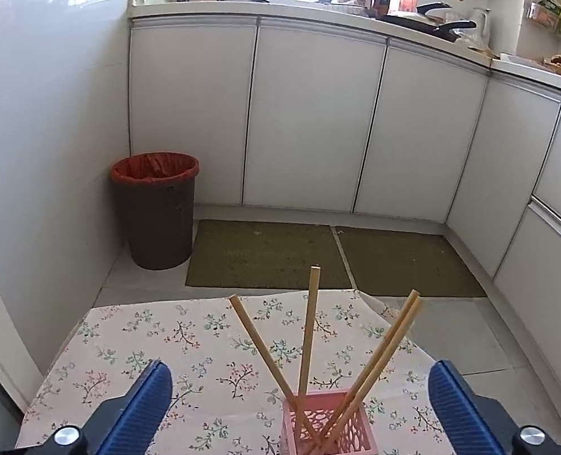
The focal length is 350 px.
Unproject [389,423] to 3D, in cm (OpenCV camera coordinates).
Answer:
(13.5, 24.2, 36.7)

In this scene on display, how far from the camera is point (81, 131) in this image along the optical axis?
0.724 m

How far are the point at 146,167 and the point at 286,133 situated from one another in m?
0.459

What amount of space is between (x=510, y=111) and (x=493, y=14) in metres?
0.822

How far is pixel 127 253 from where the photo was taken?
1059 millimetres

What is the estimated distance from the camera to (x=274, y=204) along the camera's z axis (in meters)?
1.235

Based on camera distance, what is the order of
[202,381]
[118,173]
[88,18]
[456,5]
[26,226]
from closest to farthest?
[202,381] < [26,226] < [88,18] < [118,173] < [456,5]

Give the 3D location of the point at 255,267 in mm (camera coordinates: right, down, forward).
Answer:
(-77, 122, 1055)

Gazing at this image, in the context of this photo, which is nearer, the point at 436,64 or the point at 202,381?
the point at 202,381

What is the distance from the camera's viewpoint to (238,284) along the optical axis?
3.221 ft

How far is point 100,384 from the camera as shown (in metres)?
0.376

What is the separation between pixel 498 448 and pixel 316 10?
1085 millimetres

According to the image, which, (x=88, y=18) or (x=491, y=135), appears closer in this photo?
(x=88, y=18)

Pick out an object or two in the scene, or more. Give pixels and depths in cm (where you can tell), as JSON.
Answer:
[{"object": "pink perforated holder", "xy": [331, 444]}, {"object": "bin", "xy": [156, 209], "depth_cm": 89.7}, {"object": "small table", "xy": [123, 354], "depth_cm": 42.2}]

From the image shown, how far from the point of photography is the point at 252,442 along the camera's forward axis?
1.104 ft

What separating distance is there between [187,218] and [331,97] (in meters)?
0.580

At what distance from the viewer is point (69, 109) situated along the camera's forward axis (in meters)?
0.643

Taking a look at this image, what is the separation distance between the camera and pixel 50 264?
2.040ft
